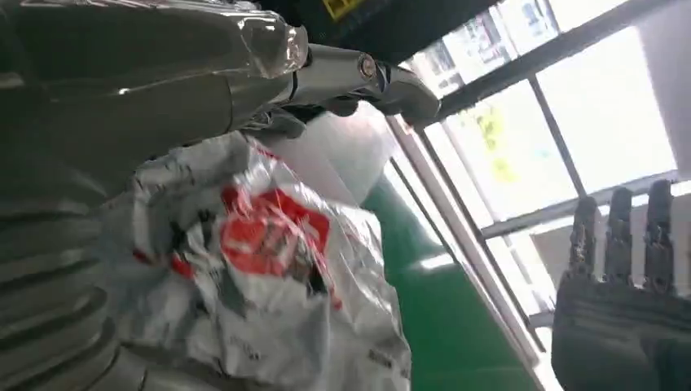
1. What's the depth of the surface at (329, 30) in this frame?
Approximately 34.1 cm.
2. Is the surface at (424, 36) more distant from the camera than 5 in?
Yes
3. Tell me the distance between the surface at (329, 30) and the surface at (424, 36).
About 9.1 cm.
